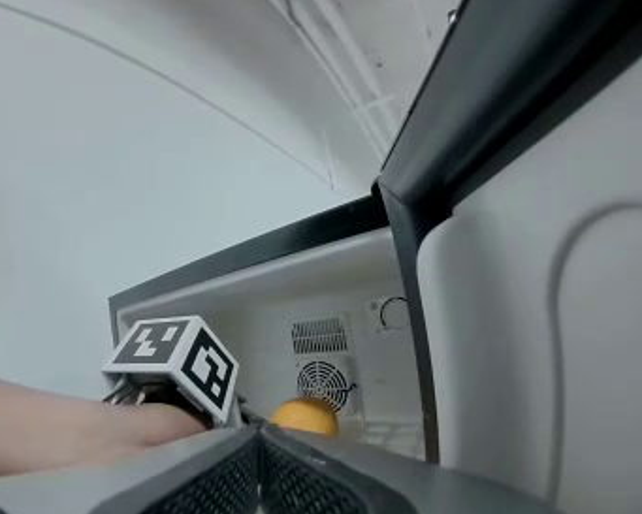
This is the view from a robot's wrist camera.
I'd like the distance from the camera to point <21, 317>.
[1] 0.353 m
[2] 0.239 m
1
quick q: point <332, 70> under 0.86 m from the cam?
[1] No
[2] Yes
1
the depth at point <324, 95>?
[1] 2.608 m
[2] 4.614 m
1
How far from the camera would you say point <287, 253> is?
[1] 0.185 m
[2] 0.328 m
1
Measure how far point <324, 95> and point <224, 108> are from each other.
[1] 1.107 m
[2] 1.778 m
2
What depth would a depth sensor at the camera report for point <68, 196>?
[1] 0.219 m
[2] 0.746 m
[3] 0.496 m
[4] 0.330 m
3
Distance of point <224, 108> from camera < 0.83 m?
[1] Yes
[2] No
2
